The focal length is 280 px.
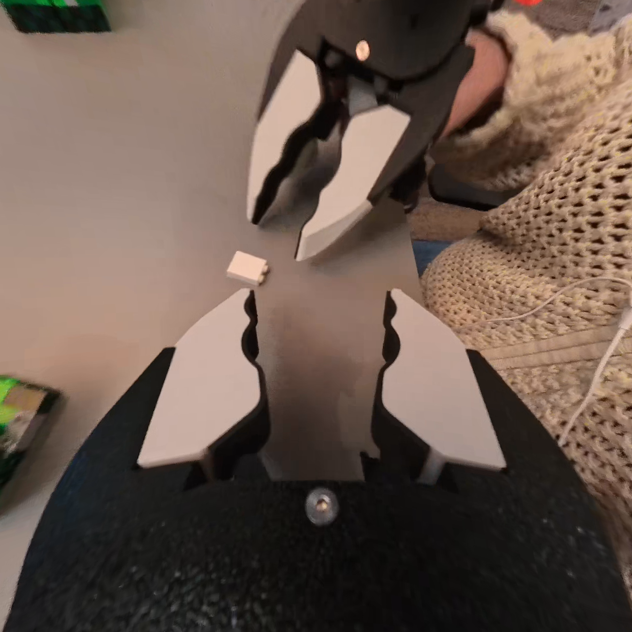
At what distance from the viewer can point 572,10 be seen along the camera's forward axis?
196.5 cm

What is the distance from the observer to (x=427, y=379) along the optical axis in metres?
0.08

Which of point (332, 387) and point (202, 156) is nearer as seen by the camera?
point (332, 387)

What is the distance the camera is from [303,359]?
0.562 ft

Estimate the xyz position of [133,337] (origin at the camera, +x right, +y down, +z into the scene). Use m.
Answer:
(-0.103, 0.012, 0.160)

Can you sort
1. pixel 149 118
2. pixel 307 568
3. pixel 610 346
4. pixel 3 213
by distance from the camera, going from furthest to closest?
pixel 149 118 → pixel 3 213 → pixel 610 346 → pixel 307 568

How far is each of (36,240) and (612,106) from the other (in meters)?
0.34

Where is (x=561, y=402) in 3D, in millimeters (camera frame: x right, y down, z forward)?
(132, 46, 150)

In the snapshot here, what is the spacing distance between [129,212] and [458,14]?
20.4 cm

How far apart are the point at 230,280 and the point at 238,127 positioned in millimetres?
140

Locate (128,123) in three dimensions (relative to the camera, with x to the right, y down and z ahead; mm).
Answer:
(-141, -145, 211)

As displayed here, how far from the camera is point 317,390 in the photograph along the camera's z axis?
166 millimetres

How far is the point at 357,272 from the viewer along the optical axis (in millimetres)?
199

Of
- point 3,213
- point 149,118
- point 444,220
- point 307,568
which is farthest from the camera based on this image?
point 444,220

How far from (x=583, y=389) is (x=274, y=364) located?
0.16 metres

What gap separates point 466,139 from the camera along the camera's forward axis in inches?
7.71

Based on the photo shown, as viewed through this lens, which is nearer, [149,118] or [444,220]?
[149,118]

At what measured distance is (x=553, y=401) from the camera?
0.507 feet

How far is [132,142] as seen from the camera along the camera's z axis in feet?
0.68

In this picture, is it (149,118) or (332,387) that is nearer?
(332,387)

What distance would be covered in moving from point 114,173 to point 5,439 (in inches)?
6.57

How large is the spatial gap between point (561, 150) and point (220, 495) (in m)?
0.26

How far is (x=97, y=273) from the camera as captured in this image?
169mm
